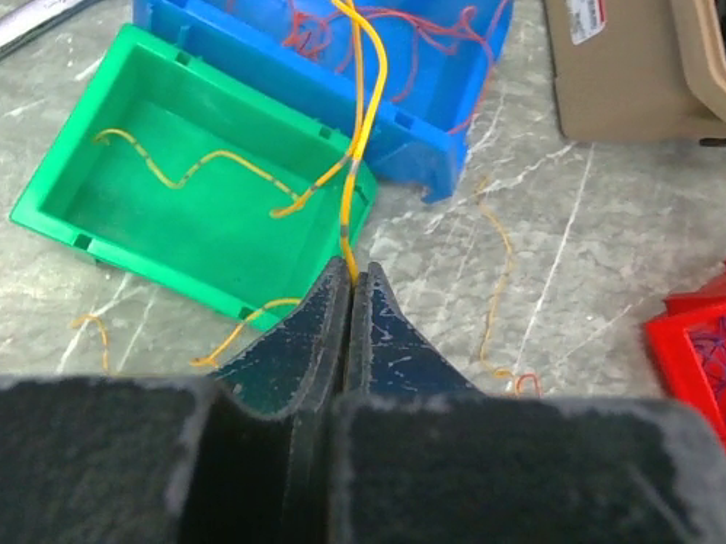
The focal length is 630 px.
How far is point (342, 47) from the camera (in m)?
0.467
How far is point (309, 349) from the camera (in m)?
0.091
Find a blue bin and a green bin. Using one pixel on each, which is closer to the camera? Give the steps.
Blue bin: at (208, 26), depth ~ 32.0 cm
Green bin: at (169, 211), depth ~ 40.0 cm
Depths: 32.0 < 40.0
Closer: blue bin
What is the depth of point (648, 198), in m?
0.566
